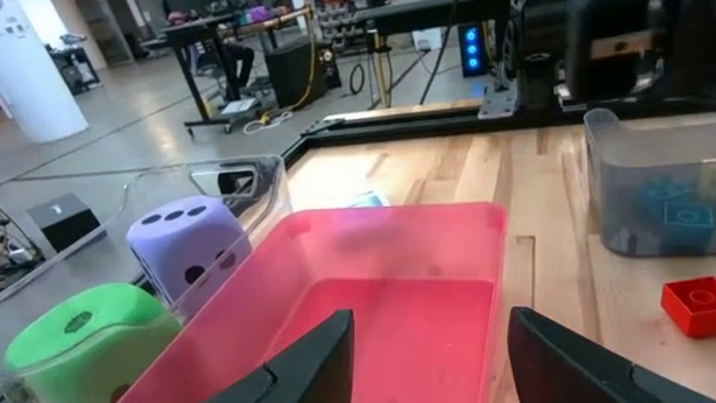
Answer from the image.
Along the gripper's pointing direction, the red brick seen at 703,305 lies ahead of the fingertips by 5.6 inches.
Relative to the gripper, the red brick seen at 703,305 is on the right.
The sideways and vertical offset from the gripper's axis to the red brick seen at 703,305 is 7.0 inches right and 2.7 inches down.
